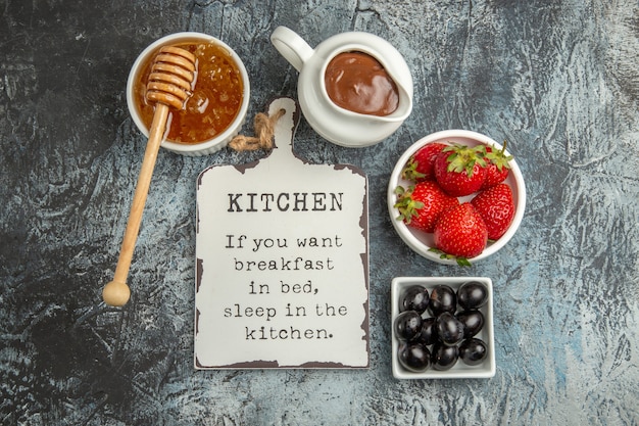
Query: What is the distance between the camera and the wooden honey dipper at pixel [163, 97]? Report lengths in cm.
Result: Looks like 60.4 centimetres.
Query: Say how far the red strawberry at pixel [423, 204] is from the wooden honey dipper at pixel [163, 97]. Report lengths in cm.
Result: roughly 16.6 centimetres
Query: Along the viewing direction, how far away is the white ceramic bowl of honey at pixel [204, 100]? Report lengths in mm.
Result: That's 626 millimetres.
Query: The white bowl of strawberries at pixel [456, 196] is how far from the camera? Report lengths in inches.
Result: Looks like 24.7 inches.
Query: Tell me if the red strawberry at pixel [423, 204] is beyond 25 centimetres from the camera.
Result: yes
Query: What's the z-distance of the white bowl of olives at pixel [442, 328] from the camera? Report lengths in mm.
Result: The white bowl of olives at pixel [442, 328] sits about 609 millimetres away.
